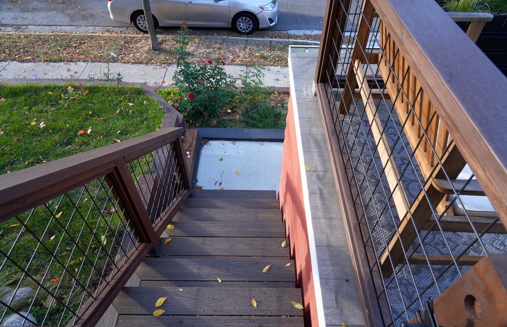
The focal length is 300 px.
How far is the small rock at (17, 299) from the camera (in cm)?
242.0
